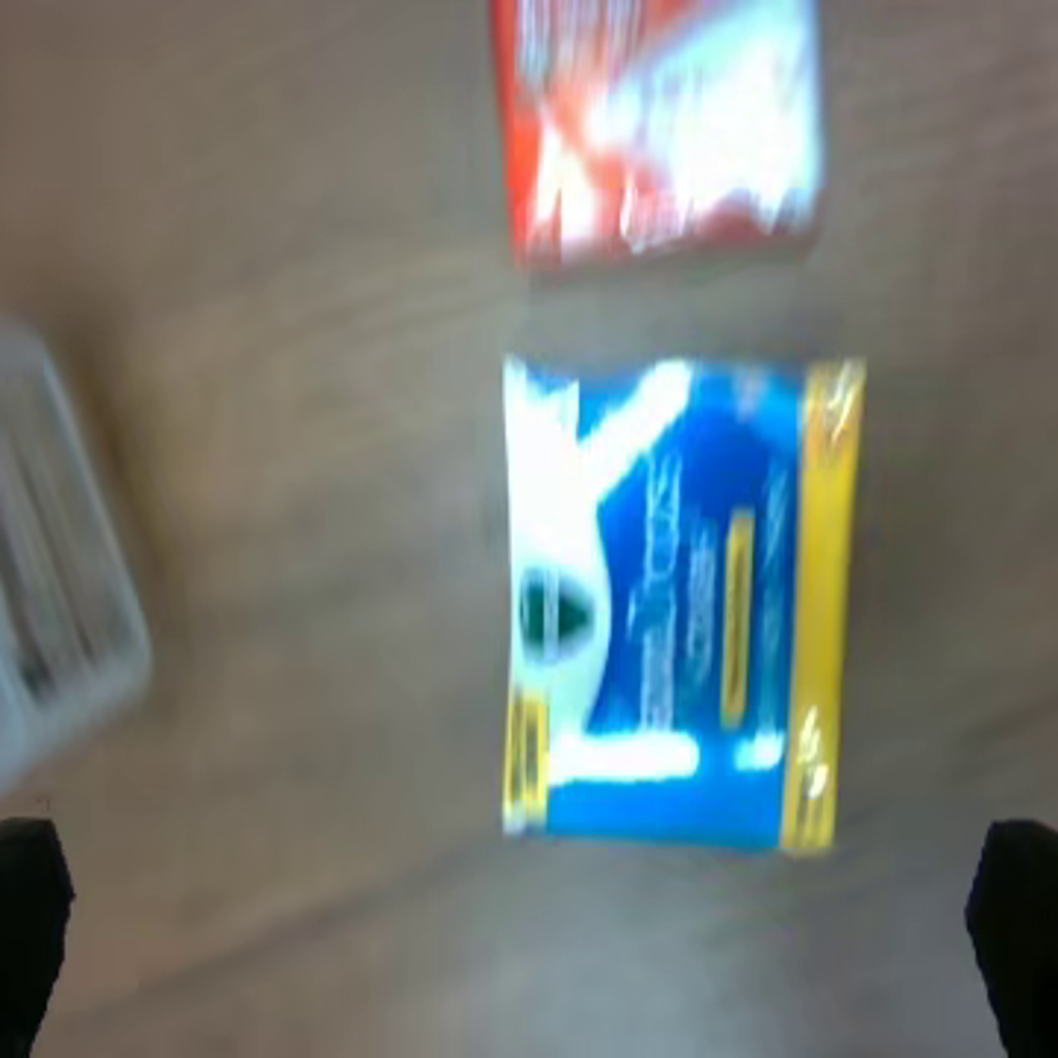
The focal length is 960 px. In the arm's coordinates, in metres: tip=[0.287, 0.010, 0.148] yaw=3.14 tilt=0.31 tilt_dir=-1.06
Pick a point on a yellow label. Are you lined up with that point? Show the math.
Yellow label: at (830, 412)
Going straight down, the gripper lands at: (596, 585)
Error right in the image ≈ 0.051 m
Error up in the image ≈ 0.041 m
Image right, in the arm's axes = (cos(yaw), sin(yaw)) = (cos(3.14), sin(3.14)) = (-1.000, 0.002)
Image up, in the arm's axes = (-sin(yaw), cos(yaw)) = (-0.002, -1.000)
Move = error right × image right + error up × image up = 0.051 × (-1.000, 0.002) + 0.041 × (-0.002, -1.000) = (-0.051, -0.041) m
Target = tip + move = (0.287, 0.010) + (-0.051, -0.041) = (0.236, -0.031) m
Distance to move = √((-0.051)² + (-0.041)²) = 0.065 m
Lined up (within 0.02 m)? 0.065 ≥ 0.02, so no
